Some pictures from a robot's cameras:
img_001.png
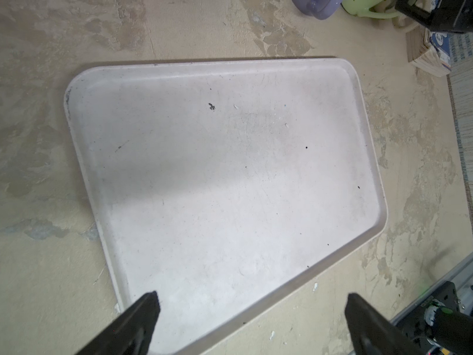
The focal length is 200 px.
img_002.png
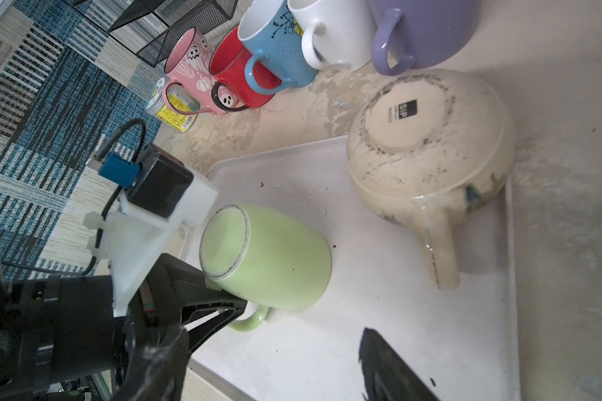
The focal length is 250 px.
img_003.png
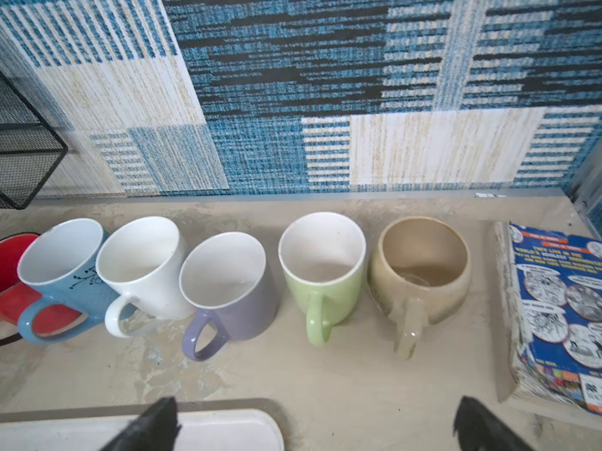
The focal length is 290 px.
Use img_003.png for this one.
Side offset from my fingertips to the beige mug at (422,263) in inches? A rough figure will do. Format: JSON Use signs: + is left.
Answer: {"left_in": -5}
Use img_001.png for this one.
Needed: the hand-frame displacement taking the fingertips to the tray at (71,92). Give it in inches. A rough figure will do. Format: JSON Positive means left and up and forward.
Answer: {"left_in": 6, "up_in": 3, "forward_in": 5}
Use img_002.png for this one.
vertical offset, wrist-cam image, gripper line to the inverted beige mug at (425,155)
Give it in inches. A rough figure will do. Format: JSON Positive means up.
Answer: {"up_in": 2}
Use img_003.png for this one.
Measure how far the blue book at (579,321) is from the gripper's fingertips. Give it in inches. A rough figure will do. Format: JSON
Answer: {"value_in": 13}
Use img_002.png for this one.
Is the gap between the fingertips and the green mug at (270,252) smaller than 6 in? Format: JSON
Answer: {"value": true}
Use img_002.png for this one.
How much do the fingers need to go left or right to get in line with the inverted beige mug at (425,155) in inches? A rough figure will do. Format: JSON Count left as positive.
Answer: {"left_in": -3}
